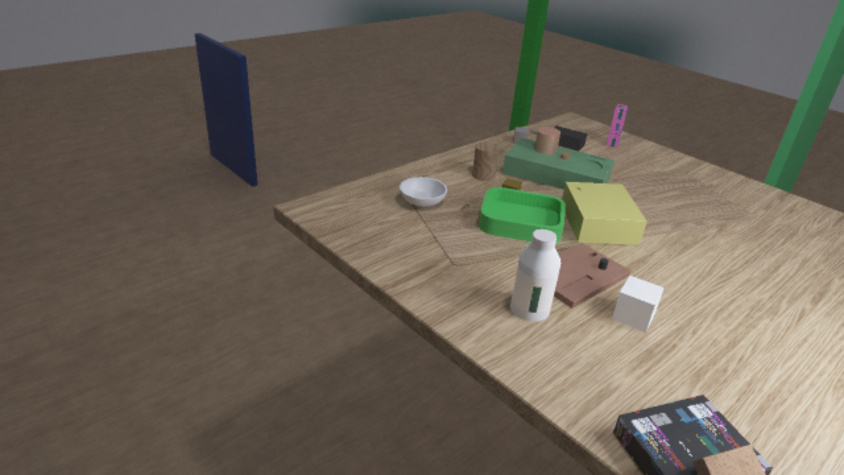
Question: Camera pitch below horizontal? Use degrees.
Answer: 32

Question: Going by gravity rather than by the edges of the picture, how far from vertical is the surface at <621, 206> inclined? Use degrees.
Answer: 90

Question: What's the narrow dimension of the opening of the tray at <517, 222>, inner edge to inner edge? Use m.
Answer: 0.102

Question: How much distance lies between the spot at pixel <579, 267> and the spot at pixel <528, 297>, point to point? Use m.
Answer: 0.156

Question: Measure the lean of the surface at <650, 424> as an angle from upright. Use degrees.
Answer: 90

